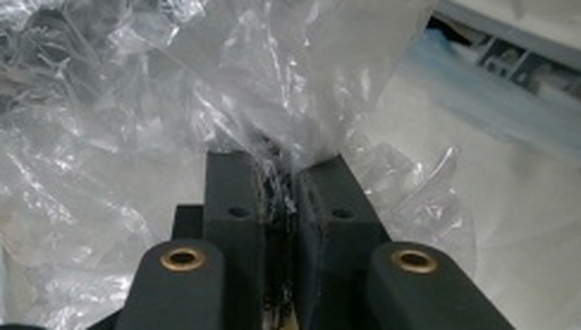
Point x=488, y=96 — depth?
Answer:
about 19.5 centimeters
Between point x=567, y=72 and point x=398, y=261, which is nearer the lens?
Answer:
point x=398, y=261
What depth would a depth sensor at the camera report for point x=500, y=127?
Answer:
about 19.3 centimeters
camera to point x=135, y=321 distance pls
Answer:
about 5.9 centimeters
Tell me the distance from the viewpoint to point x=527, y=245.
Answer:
about 21.4 centimeters
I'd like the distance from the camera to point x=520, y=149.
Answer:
about 19.6 centimeters
